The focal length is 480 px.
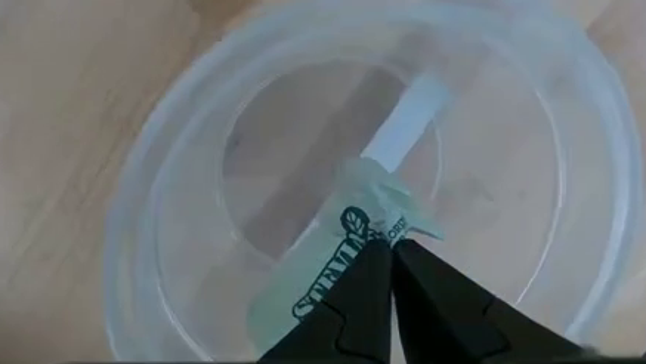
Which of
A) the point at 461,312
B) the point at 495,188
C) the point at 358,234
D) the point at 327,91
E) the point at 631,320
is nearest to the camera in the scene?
the point at 461,312

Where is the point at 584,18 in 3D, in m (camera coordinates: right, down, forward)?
(0.083, -0.052, 0.146)

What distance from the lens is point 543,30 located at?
144 mm

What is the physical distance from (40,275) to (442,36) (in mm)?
132

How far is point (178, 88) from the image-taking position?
12.6 cm

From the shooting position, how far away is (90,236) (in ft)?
0.442

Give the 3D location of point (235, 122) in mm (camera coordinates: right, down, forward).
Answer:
(-24, -17, 134)

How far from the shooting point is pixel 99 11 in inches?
4.51

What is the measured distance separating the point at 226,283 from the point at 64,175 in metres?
0.056

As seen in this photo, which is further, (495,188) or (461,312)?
(495,188)

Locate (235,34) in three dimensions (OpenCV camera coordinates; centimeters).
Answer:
(-2.2, -3.8, 12.4)

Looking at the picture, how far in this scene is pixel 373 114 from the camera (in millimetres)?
142

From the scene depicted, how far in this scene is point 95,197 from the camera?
0.131 m

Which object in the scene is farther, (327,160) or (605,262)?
(605,262)

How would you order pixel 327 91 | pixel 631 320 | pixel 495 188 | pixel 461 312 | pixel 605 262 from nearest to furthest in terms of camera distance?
pixel 461 312 < pixel 327 91 < pixel 495 188 < pixel 605 262 < pixel 631 320

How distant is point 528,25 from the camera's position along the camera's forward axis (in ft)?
0.466

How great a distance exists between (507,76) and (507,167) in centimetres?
3.2

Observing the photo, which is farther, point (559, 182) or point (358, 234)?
point (559, 182)

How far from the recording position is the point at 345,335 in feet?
0.211

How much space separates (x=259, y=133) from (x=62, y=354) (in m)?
0.089

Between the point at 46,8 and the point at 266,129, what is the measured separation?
60 millimetres

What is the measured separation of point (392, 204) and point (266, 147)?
0.043 meters

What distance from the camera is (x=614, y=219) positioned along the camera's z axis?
18.2 cm
